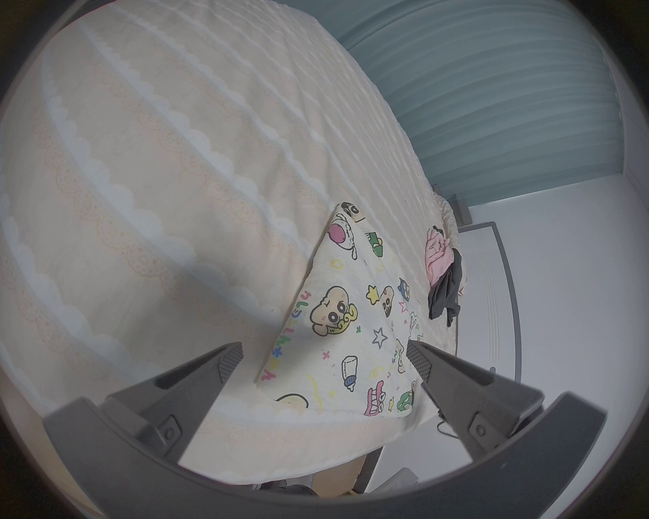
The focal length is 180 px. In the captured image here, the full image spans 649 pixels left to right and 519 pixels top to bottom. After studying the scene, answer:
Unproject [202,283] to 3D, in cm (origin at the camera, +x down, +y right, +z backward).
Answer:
(1.6, -8.0, -10.2)

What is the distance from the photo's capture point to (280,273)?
0.15m

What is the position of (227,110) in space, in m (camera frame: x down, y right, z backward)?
(-0.146, -0.095, -0.125)

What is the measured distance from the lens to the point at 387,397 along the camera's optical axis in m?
0.17

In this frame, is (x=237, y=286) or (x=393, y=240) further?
(x=393, y=240)

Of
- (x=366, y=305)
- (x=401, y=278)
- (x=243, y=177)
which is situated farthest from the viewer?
(x=401, y=278)

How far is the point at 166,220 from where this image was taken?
0.09 meters

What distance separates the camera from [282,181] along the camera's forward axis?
165 millimetres

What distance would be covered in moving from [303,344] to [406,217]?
44.1 cm

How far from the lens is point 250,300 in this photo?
0.410ft

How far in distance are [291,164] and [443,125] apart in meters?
1.48

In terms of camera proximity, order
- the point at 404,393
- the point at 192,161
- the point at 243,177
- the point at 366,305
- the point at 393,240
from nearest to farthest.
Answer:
1. the point at 192,161
2. the point at 243,177
3. the point at 366,305
4. the point at 404,393
5. the point at 393,240

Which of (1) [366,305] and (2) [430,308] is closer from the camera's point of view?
(1) [366,305]

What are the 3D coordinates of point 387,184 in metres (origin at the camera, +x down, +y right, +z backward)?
(-0.182, 0.155, -0.391)

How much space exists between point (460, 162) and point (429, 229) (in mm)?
1033

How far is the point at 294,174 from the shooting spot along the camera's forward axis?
0.18 metres

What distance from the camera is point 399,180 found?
18.69 inches

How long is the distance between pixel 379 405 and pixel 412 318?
0.17 metres

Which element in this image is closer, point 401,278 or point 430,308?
point 401,278

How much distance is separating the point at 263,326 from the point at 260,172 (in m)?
0.14

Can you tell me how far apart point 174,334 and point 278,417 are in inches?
4.29

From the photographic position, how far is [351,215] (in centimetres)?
21.1

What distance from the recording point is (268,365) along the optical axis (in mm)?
116
